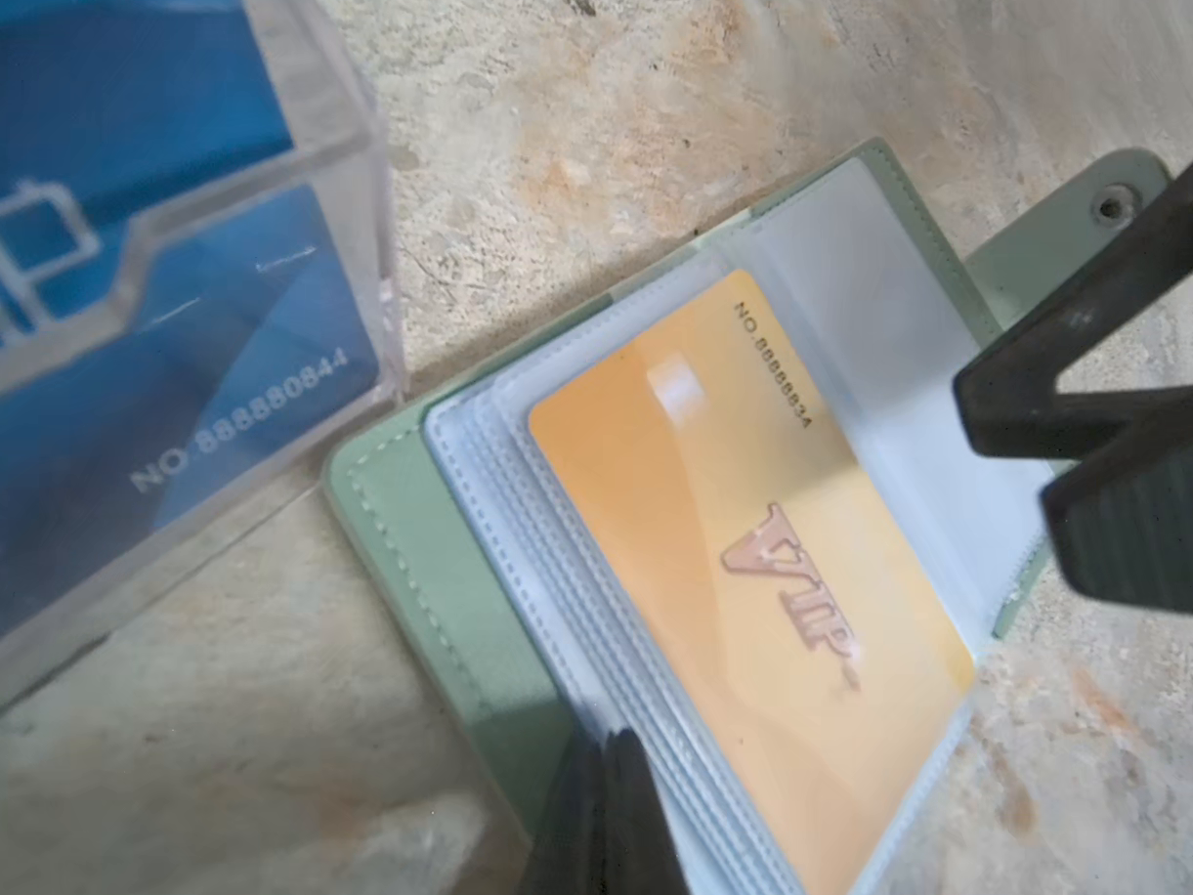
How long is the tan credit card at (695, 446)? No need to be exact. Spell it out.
Eighty-five millimetres.

